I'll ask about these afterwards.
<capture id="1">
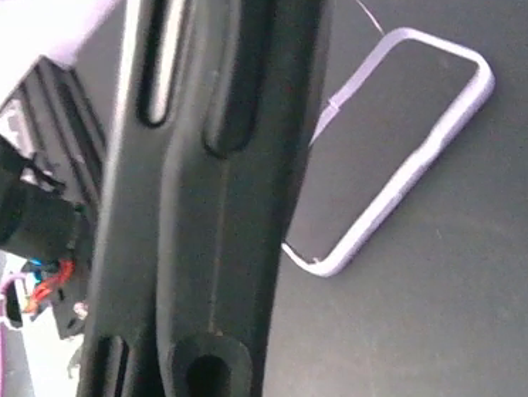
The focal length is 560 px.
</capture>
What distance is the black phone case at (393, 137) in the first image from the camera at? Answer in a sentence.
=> That's 33.3 centimetres.
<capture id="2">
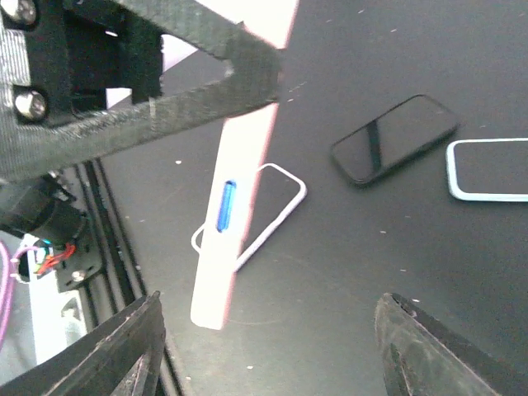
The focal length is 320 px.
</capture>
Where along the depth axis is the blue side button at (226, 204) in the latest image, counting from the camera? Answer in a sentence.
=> Its depth is about 10.7 centimetres.
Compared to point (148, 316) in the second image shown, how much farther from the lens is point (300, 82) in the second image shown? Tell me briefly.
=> 43.7 centimetres.
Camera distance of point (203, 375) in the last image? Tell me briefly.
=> Estimated at 33.8 centimetres.
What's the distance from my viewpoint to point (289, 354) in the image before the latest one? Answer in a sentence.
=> I'd say 32.4 centimetres.
